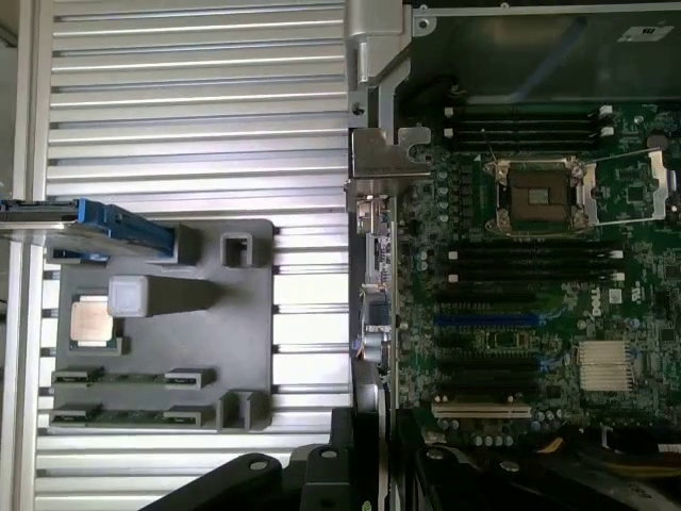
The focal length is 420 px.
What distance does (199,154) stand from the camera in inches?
17.23

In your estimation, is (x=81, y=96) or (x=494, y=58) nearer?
(x=494, y=58)

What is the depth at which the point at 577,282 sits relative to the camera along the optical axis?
15.48 inches

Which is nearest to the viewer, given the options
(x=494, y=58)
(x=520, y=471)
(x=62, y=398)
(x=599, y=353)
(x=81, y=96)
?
(x=520, y=471)

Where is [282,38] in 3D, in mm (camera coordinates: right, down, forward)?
(-60, -235, 440)

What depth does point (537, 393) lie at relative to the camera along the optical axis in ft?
1.264

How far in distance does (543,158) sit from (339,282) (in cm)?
23.2

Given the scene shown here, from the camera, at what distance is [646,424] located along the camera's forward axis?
1.247ft

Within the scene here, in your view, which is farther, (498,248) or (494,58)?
(498,248)

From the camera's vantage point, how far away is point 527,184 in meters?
0.399

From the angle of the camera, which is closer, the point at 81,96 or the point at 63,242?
the point at 63,242

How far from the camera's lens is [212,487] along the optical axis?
81 mm

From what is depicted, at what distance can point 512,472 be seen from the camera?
0.090 meters

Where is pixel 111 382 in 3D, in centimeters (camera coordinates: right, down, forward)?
(-21.3, 11.4, 38.7)

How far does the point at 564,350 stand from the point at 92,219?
0.405m

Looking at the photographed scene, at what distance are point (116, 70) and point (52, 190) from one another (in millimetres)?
145

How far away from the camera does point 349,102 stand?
0.273 meters

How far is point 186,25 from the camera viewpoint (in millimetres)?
446

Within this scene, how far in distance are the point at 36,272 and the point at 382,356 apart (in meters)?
0.447

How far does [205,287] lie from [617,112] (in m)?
0.441

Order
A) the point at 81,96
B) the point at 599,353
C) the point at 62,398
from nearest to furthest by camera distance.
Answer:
the point at 599,353 < the point at 62,398 < the point at 81,96

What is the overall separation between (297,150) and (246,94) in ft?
0.271

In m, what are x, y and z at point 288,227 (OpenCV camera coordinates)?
(-0.052, -0.034, 0.429)
